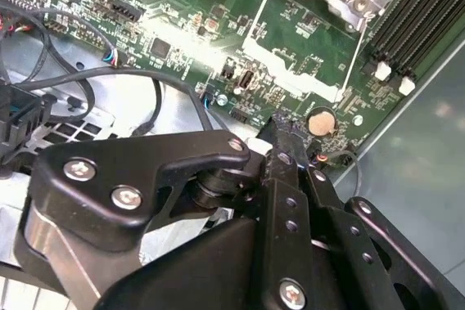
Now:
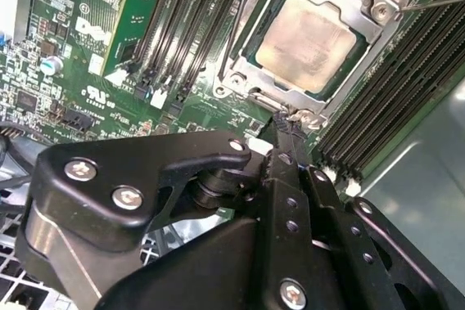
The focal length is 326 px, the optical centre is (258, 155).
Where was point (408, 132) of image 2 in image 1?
[464, 25]
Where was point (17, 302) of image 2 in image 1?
hidden
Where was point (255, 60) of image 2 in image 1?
out of view
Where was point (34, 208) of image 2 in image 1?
on the gripper
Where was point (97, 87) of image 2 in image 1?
out of view
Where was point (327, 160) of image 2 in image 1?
[381, 56]
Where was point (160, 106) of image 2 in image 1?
out of view
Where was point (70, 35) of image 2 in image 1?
out of view
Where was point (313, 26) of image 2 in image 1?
out of view
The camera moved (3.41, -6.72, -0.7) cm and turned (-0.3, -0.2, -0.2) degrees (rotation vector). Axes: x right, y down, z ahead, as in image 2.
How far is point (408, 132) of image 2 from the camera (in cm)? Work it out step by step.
Same point in image 1: (464, 25)
Lens distortion: small
Corrected for the turn = (464, 25) rotated by (0.3, 0.2, 0.2) degrees = (466, 23)
Shift in y = 23 - 132 = -109 px
Pixels from centre = 23 - 155 = -132 px
Depth = (focal length * move down - pixels from centre * move ahead) / shift = (326 * (-6.72) - (-132) * (-0.7)) / (-109) = (-2190.72 - 92.4) / (-109) = -2283.12 / (-109) = 20.9 cm
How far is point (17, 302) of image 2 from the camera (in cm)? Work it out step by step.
Same point in image 1: hidden, so can't triangulate
Depth ≈ 20.0 cm
